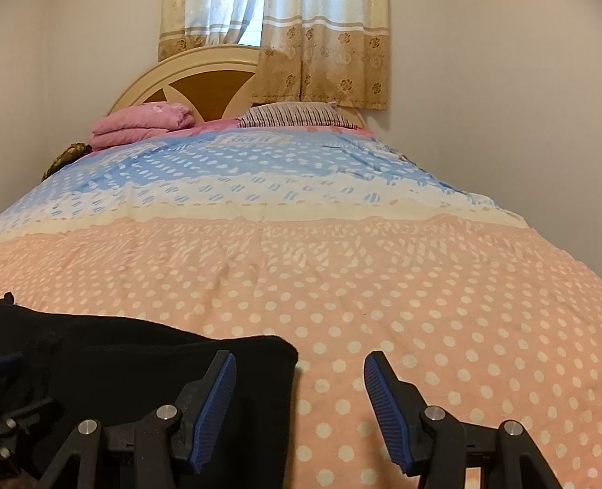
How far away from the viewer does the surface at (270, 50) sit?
~1438 millimeters
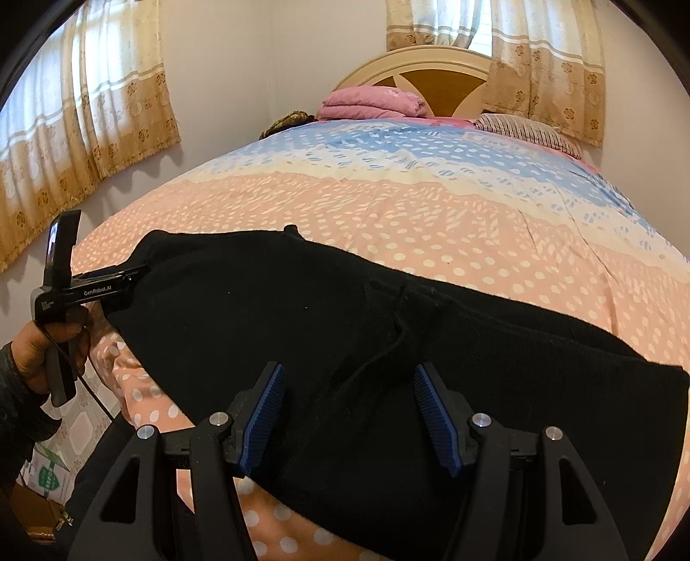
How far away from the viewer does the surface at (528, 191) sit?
~361 millimeters
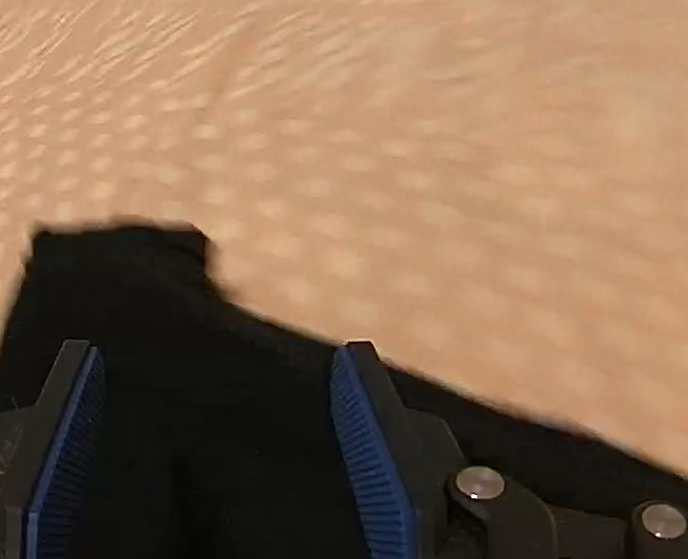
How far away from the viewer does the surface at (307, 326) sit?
~209 millimeters
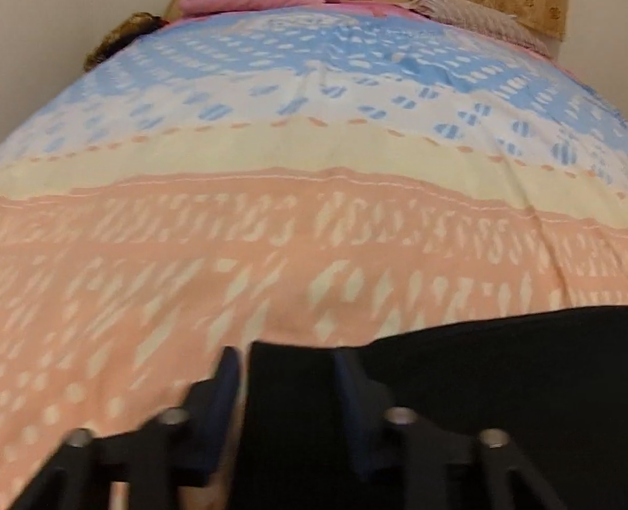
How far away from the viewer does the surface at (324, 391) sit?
~112 millimeters
